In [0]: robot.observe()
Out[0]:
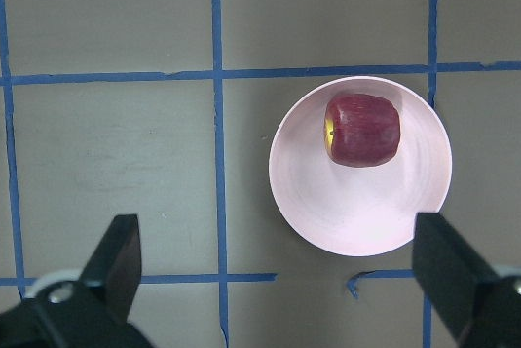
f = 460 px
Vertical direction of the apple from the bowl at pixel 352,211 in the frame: up
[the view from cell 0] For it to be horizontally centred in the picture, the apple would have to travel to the left.
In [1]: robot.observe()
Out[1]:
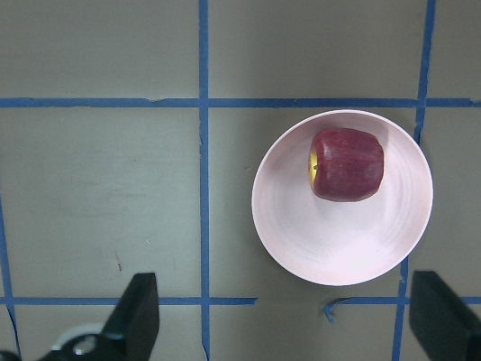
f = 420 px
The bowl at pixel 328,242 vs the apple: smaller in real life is the apple.
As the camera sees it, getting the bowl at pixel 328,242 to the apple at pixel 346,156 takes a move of 0.000 m right, 0.094 m up and 0.093 m back.
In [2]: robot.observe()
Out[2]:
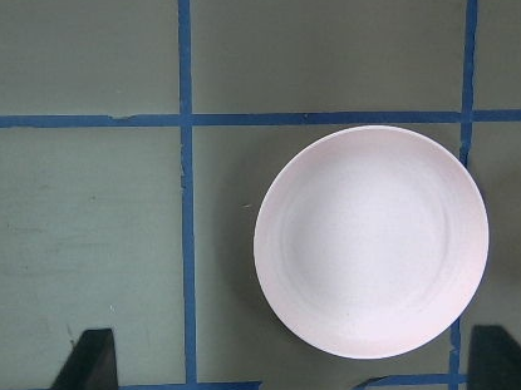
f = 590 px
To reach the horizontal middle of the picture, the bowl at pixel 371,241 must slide left.
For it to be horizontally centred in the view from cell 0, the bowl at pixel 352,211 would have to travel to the left.
